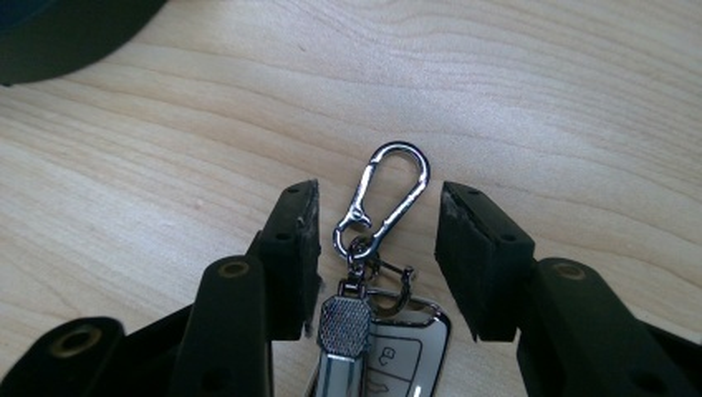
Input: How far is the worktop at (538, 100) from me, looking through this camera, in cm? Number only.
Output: 12.9
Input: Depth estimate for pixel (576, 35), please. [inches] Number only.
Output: 5.1
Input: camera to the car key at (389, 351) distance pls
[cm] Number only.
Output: 11.4
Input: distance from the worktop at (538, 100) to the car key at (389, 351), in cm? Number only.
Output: 10.2
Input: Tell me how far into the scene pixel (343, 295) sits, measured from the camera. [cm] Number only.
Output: 11.1
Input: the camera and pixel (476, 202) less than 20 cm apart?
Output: yes
